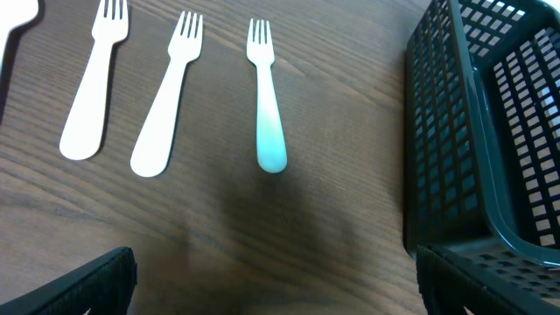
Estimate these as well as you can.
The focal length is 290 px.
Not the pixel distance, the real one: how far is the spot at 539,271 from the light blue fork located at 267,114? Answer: The segment joining the spot at 539,271 and the light blue fork located at 267,114 has a length of 7.6 inches.
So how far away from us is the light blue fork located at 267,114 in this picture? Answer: From where the picture was taken, the light blue fork located at 267,114 is about 9.3 inches away.
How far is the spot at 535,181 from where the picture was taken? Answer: The distance between the camera and the spot at 535,181 comes out to 9.2 inches.
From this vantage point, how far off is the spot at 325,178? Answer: Measured from the camera, the spot at 325,178 is 8.7 inches away.
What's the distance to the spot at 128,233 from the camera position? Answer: The distance between the camera and the spot at 128,233 comes out to 6.6 inches.
